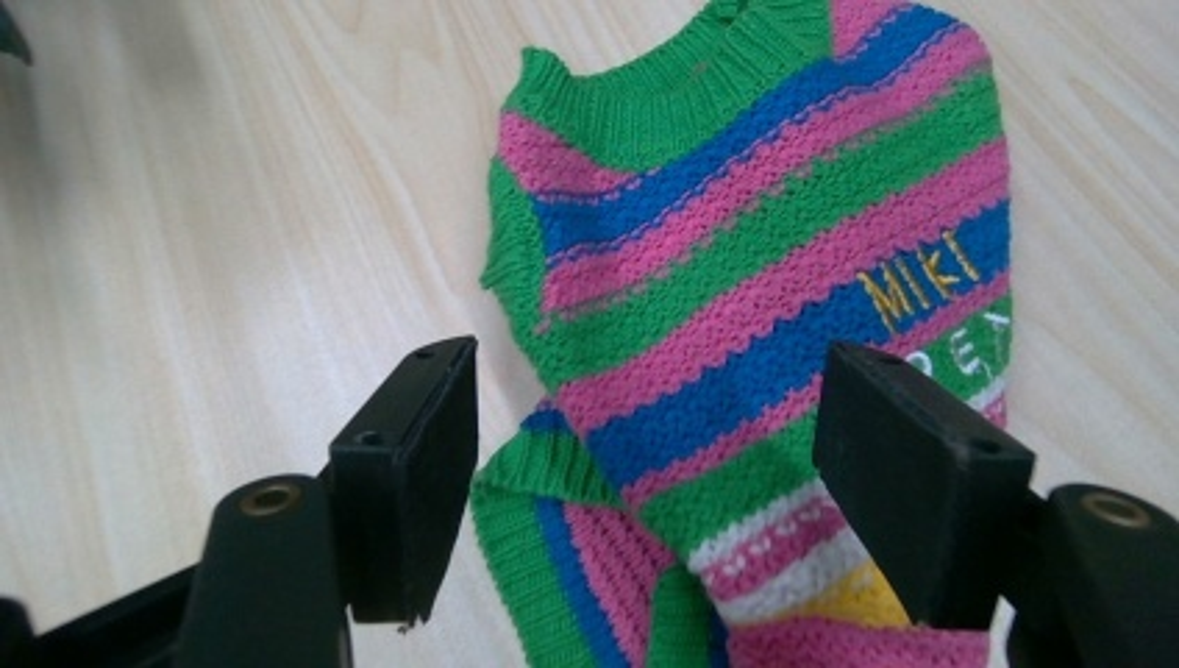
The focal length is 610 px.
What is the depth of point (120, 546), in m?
0.176
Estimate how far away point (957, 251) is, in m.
0.131
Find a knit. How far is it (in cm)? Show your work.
Pixel: (752, 185)
Edge pixels: (513, 332), (1007, 332)
Size in pixels = 1007 − 513 = 494 px
True size ≈ 10.5 cm
Depth = focal length × true size / size in pixels = 610 × 10.5 / 494 = 13.0 cm
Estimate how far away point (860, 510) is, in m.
0.084
